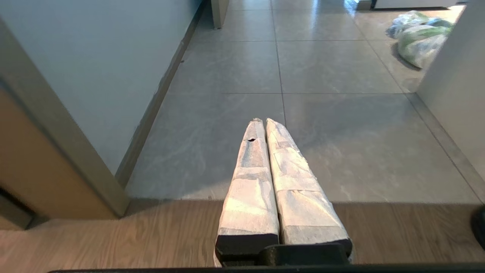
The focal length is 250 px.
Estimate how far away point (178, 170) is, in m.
0.945
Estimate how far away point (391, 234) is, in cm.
74.9
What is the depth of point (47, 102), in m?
0.517
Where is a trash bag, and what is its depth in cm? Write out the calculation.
Position in the image: (423, 38)
Opposite edges: (407, 61), (429, 26)
Size in pixels = √((429 - 407)² + (61 - 26)²) = 41 px
Physical size ≈ 24.2 cm
Distance = focal length · physical size / size in pixels = 250 · 24.2 / 41 = 147.6 cm
